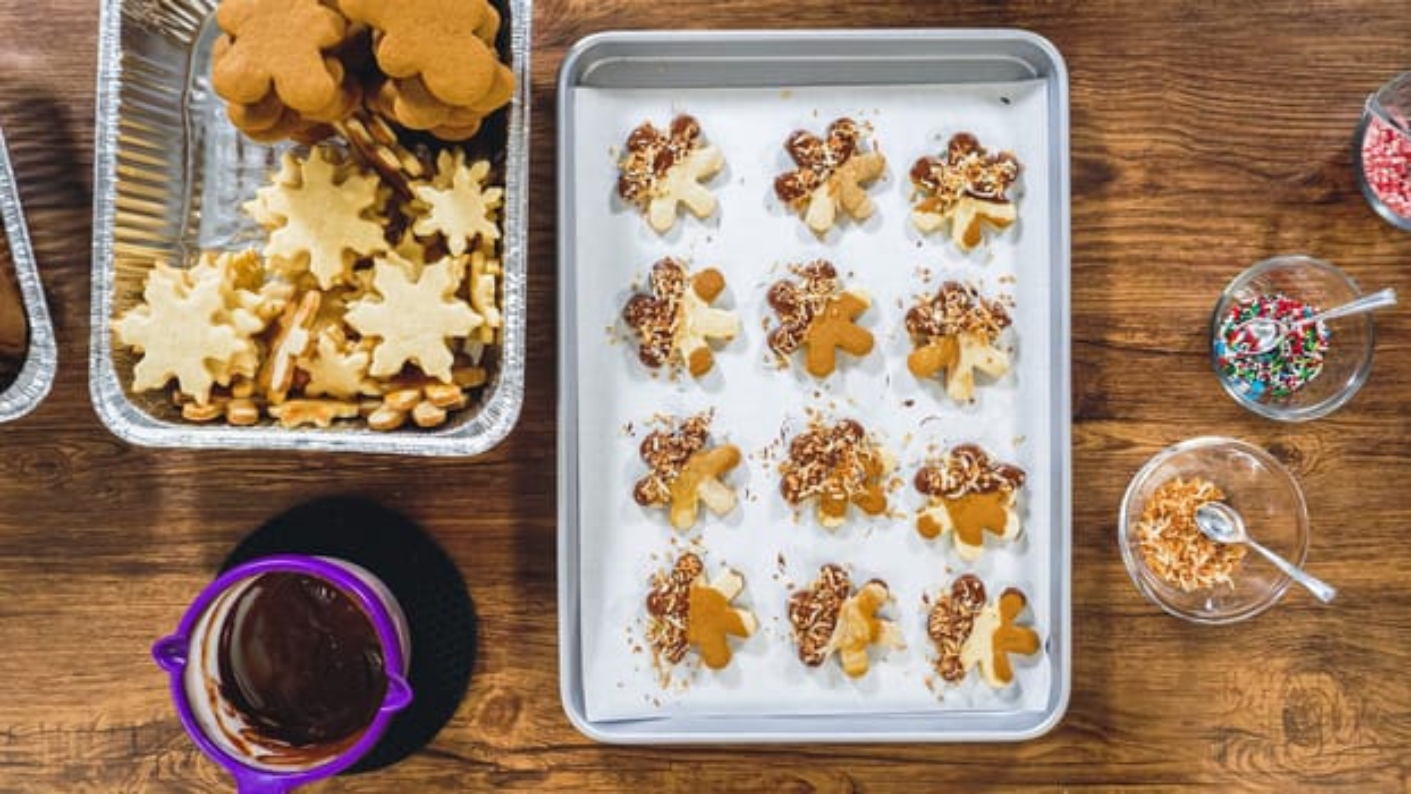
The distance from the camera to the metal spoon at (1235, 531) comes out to 1.110 meters.
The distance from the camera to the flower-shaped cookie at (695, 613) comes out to 1.084 meters.
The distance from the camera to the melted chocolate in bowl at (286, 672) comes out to 1.036 meters.
